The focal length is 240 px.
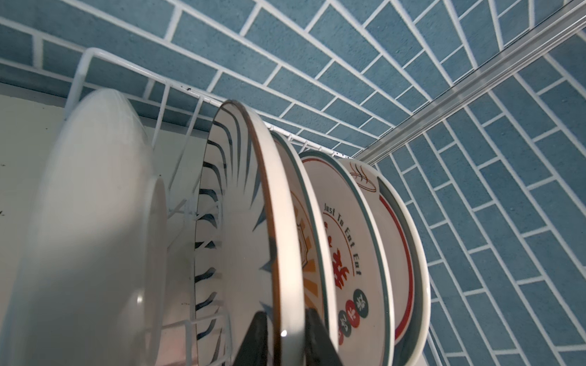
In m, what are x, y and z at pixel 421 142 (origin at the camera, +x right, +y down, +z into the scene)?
(0.285, -0.084, 0.548)

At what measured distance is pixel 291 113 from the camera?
0.402 m

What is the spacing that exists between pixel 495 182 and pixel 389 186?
0.389 metres

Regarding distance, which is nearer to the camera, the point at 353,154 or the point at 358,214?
the point at 358,214

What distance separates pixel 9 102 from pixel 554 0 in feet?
2.258

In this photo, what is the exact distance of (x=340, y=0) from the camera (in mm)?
264

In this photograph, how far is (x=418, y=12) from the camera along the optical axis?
311 mm

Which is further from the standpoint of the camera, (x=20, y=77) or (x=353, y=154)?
(x=353, y=154)

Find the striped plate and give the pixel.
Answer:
(242,220)

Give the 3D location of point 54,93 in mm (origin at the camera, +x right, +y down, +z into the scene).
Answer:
(-250, -88, 240)

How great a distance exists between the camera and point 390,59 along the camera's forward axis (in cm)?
36.9

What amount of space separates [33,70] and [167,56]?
0.406 ft

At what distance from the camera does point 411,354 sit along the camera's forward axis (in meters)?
0.173

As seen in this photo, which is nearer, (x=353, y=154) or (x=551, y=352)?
(x=551, y=352)

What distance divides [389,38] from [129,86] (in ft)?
1.100

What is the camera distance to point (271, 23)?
0.857 ft

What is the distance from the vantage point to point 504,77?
1.483 ft

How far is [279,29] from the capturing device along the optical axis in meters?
0.269
